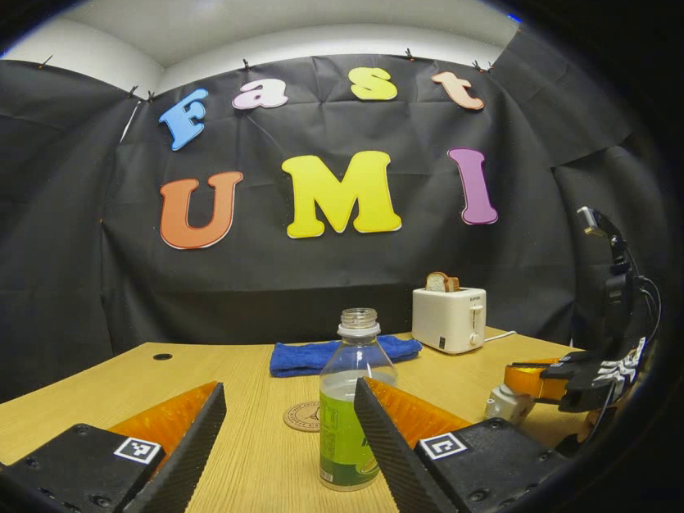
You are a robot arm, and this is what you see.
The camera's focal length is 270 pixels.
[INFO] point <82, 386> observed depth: 0.23 metres
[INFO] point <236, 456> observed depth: 0.19 metres
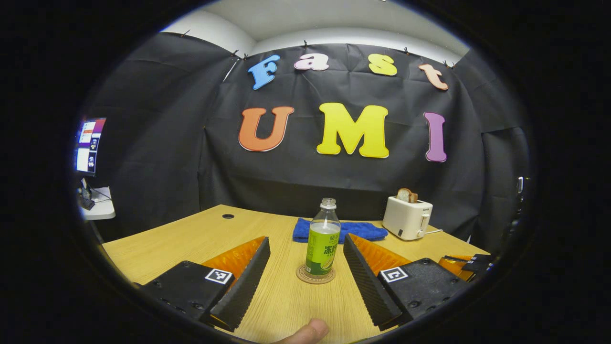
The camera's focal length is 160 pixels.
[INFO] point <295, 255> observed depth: 0.34 metres
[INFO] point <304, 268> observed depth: 0.28 metres
